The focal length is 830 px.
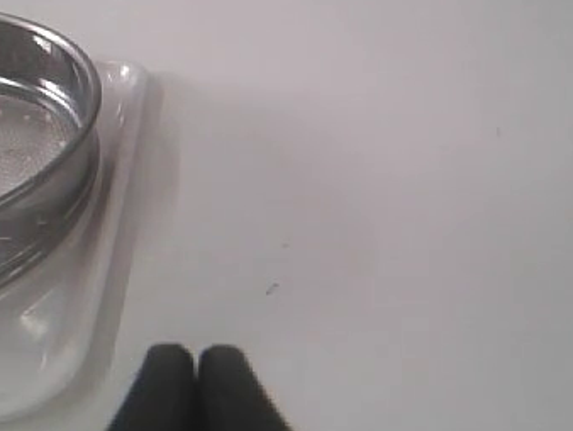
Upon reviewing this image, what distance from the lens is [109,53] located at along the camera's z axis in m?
0.501

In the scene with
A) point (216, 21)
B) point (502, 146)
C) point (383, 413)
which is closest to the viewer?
point (383, 413)

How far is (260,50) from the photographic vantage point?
1.655 ft

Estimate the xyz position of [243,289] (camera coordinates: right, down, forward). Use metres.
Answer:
(-0.018, 0.031, 0.350)

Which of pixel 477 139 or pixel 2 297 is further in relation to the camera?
pixel 477 139

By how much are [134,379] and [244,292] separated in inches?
2.42

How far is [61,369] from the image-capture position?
313 mm

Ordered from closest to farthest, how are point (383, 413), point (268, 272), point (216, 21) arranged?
1. point (383, 413)
2. point (268, 272)
3. point (216, 21)

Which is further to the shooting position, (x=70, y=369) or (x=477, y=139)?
(x=477, y=139)

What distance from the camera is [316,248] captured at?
1.213 feet

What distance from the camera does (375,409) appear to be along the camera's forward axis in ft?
1.004

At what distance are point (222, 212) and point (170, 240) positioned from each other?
0.098ft

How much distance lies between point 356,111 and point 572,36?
150mm

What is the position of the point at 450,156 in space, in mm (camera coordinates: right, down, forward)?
(79, -29, 422)

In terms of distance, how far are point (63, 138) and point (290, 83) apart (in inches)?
5.24

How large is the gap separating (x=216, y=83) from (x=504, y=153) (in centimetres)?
16.0

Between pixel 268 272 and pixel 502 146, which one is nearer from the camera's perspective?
pixel 268 272

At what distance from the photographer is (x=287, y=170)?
0.412 m

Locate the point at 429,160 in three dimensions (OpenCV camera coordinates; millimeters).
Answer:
(69, -27, 421)

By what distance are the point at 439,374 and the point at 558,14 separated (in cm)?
30.4

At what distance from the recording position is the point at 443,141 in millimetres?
432

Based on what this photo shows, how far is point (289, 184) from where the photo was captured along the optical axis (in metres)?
0.404

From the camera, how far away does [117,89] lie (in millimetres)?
467
